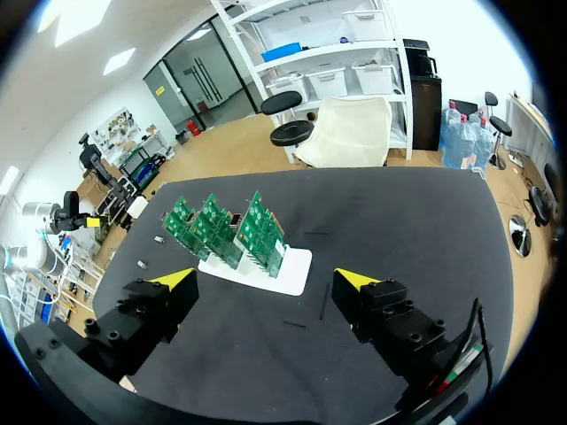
Operator: Distance of the white holder at <291, 272> from the lens? I need it in centimetres.
Robot: Approx. 28.3 centimetres
Operator: How far is the point at <238, 311> from me, looking through this camera? I need it in centimetres.
Robot: Approx. 27.1 centimetres
Operator: Is the point at <339, 330> less than 32 centimetres away from where the picture was taken? True or false?
Robot: True
Operator: How far does the point at <348, 89> lie from the point of view of this shot? I need it in centimetres.
Robot: Approx. 114.2 centimetres
Operator: In this picture, how far from the camera is the point at <285, 73>? I need it in centimetres.
Robot: Approx. 148.9 centimetres
Operator: Of the two, the point at <221, 305> and the point at <255, 104>, which one is farther back?
Robot: The point at <255, 104>
Operator: Need depth of the point at <283, 136> from the camera. I need it in centimetres.
Robot: Approx. 116.2 centimetres
Operator: Please compute the straight-line distance between the point at <283, 136> and the white holder at <291, 272>. I need it in centimetres.
Robot: Approx. 104.4 centimetres
